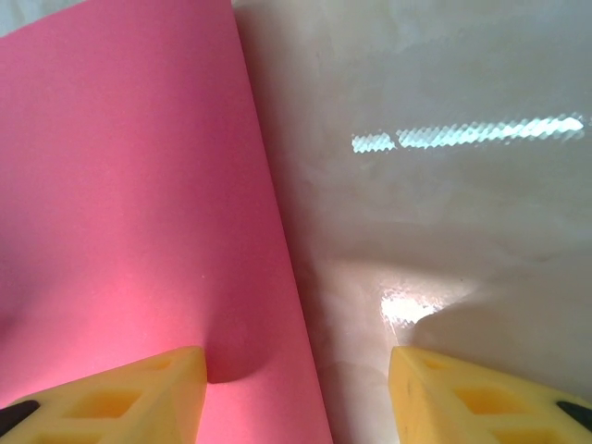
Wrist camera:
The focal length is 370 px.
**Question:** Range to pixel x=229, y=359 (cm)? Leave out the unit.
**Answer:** 9.6

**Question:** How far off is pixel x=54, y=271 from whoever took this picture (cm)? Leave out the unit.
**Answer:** 11.0

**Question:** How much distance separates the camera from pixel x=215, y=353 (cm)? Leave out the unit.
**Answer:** 9.6

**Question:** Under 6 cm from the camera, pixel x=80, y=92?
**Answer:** no

